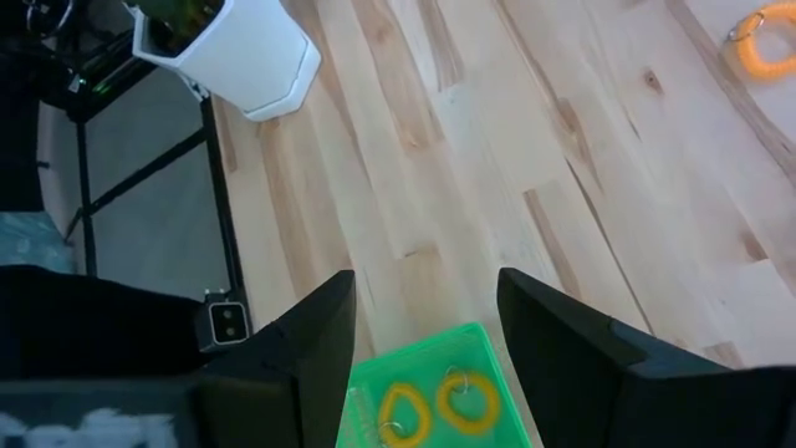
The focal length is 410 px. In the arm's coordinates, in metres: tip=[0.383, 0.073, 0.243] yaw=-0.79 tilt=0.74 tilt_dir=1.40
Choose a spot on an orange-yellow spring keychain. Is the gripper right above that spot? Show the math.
Orange-yellow spring keychain: at (748, 50)
Going straight down, the gripper lands at: (555, 305)
Gap right in the image ≈ 0.150 m
Gap up in the image ≈ 0.184 m
Image right, in the arm's axes = (cos(yaw), sin(yaw)) = (cos(-0.79), sin(-0.79)) = (0.704, -0.710)
Image up, in the arm's axes = (-sin(yaw), cos(yaw)) = (0.710, 0.704)
Move = gap right * image right + gap up * image up = 0.150 * (0.704, -0.710) + 0.184 * (0.710, 0.704) = (0.236, 0.023) m
Target = tip + move = (0.383, 0.073) + (0.236, 0.023) = (0.619, 0.096) m
Length of the move = sqrt(0.236^2 + 0.023^2) = 0.237 m
Lined up (within 0.02 m)? 0.237 >= 0.02, so no
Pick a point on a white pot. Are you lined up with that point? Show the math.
White pot: at (253, 56)
Going straight down, the gripper lands at: (555, 305)
Gap right in the image ≈ -0.246 m
Gap up in the image ≈ 0.240 m
Image right, in the arm's axes = (cos(yaw), sin(yaw)) = (cos(-0.79), sin(-0.79)) = (0.704, -0.710)
Image up, in the arm's axes = (-sin(yaw), cos(yaw)) = (0.710, 0.704)
Move = gap right * image right + gap up * image up = -0.246 * (0.704, -0.710) + 0.240 * (0.710, 0.704) = (-0.003, 0.344) m
Target = tip + move = (0.383, 0.073) + (-0.003, 0.344) = (0.380, 0.417) m
Length of the move = sqrt((-0.003)^2 + 0.344^2) = 0.344 m
Lined up (within 0.02 m)? 0.344 >= 0.02, so no
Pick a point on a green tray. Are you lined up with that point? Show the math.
Green tray: at (416, 365)
Going straight down, the gripper lands at: (555, 305)
Gap right in the image ≈ -0.118 m
Gap up in the image ≈ -0.051 m
Image right, in the arm's axes = (cos(yaw), sin(yaw)) = (cos(-0.79), sin(-0.79)) = (0.704, -0.710)
Image up, in the arm's axes = (-sin(yaw), cos(yaw)) = (0.710, 0.704)
Move = gap right * image right + gap up * image up = -0.118 * (0.704, -0.710) + (-0.051) * (0.710, 0.704) = (-0.119, 0.048) m
Target = tip + move = (0.383, 0.073) + (-0.119, 0.048) = (0.264, 0.121) m
Length of the move = sqrt((-0.119)^2 + 0.048^2) = 0.128 m
Lined up (within 0.02 m)? 0.128 >= 0.02, so no
